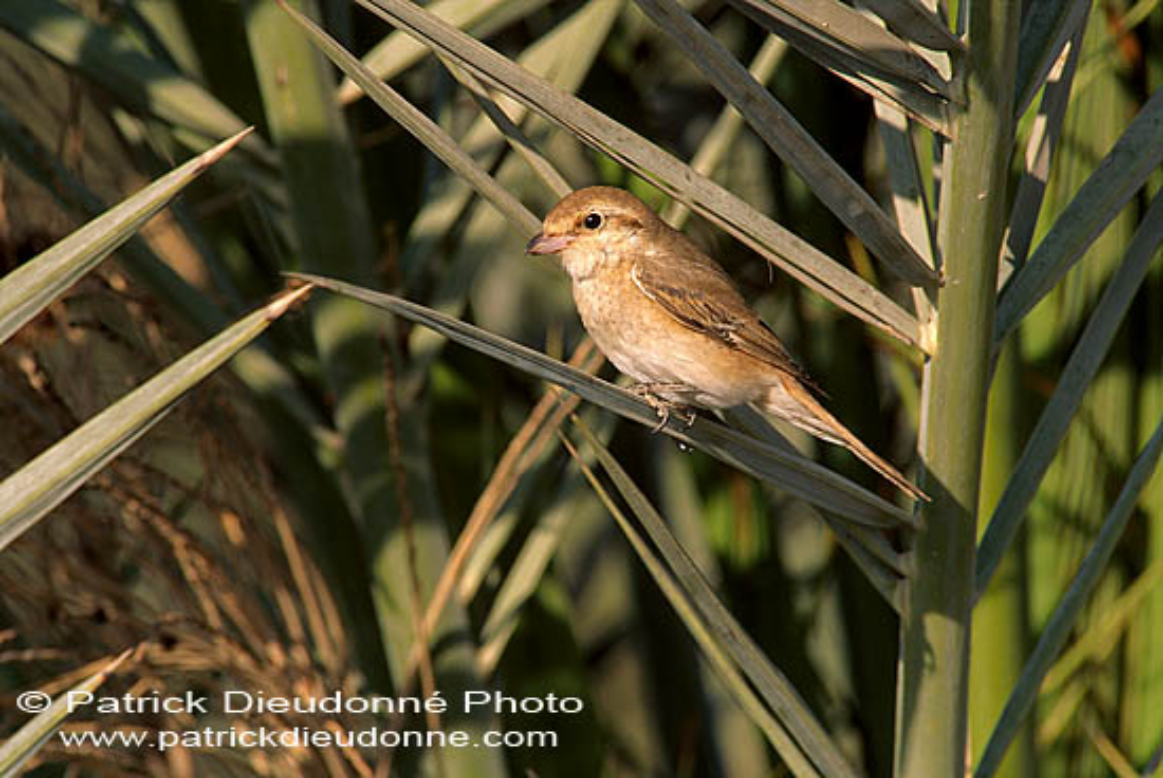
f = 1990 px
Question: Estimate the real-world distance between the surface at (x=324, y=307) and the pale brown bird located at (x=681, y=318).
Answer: Roughly 13.3 cm.

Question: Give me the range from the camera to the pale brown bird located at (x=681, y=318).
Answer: The pale brown bird located at (x=681, y=318) sits about 74.8 cm away.

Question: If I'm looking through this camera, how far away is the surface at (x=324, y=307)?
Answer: I'd estimate 73.3 cm.

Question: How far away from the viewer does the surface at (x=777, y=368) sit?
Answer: 71.2 cm.

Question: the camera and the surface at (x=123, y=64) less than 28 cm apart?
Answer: no

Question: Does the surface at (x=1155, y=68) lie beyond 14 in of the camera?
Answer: yes

